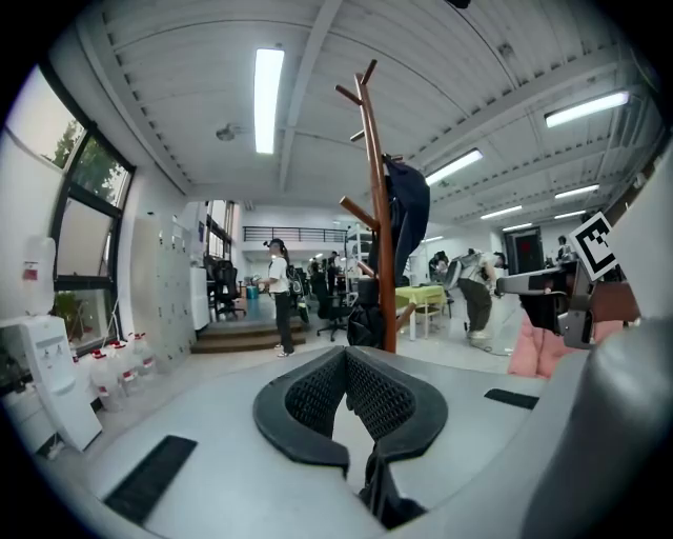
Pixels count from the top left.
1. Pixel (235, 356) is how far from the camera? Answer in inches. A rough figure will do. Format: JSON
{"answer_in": 70}
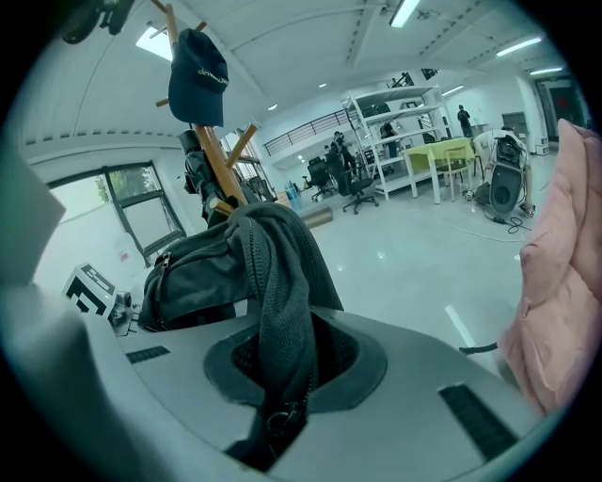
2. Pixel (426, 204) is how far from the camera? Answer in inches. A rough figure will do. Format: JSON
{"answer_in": 59}
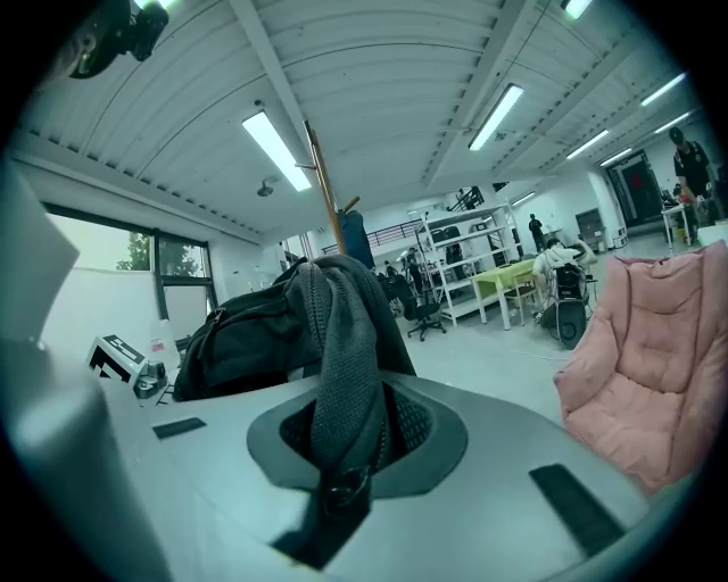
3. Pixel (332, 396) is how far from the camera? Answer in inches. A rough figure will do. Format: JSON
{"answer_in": 3}
